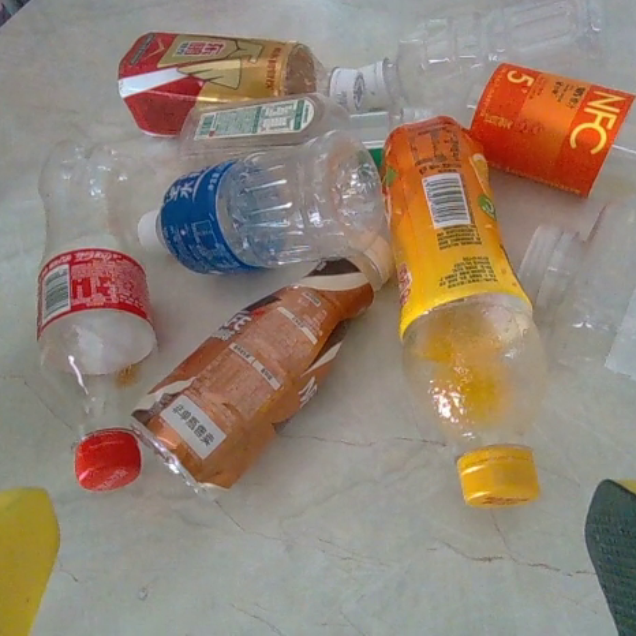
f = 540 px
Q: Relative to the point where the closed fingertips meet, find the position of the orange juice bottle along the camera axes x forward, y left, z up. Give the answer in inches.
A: (5.3, -2.7, 0.4)
